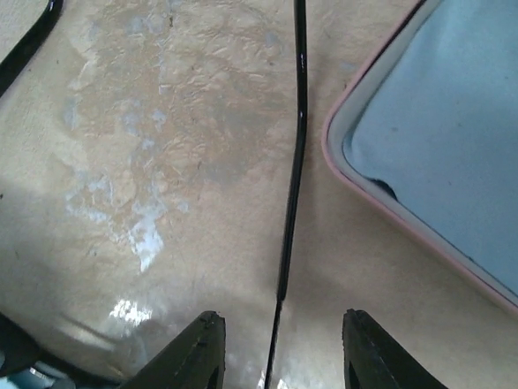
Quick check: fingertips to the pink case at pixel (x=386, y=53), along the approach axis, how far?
4.1 cm

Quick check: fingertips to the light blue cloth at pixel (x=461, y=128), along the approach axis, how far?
3.0 cm

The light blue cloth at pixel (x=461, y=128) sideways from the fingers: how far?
right 5.2 cm

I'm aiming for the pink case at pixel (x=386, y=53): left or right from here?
right

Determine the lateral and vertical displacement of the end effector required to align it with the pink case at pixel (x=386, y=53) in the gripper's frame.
right 3.0 cm, up 6.9 cm

